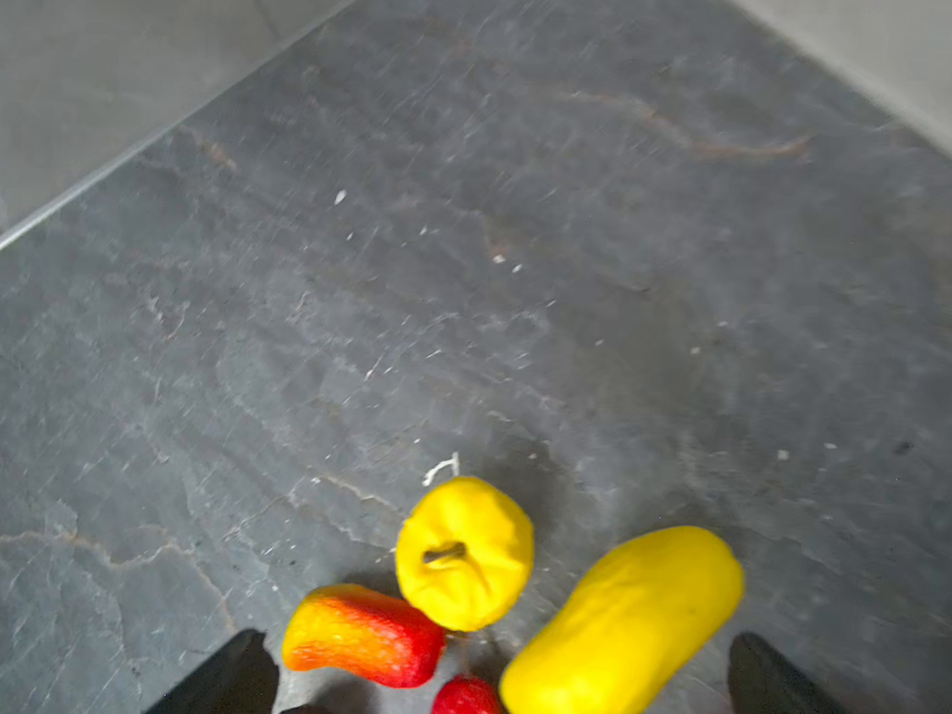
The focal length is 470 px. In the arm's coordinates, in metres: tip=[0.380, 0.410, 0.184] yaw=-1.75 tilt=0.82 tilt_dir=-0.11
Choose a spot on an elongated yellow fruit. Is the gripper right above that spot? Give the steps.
Elongated yellow fruit: pixel (620, 633)
Spot straight below the gripper: (525, 596)
Error right in the image ≈ 0.043 m
Error up in the image ≈ -0.012 m
Image right, in the arm's axes = (cos(yaw), sin(yaw)) = (cos(-1.75), sin(-1.75)) = (-0.178, -0.984)
Image up, in the arm's axes = (-sin(yaw), cos(yaw)) = (0.984, -0.178)
Move = error right × image right + error up × image up = 0.043 × (-0.178, -0.984) + (-0.012) × (0.984, -0.178) = (-0.019, -0.040) m
Goal = tip + move = (0.380, 0.410) + (-0.019, -0.040) = (0.361, 0.370) m
Distance to move = √((-0.019)² + (-0.040)²) = 0.044 m
Lined up (within 0.02 m)? 0.044 ≥ 0.02, so no
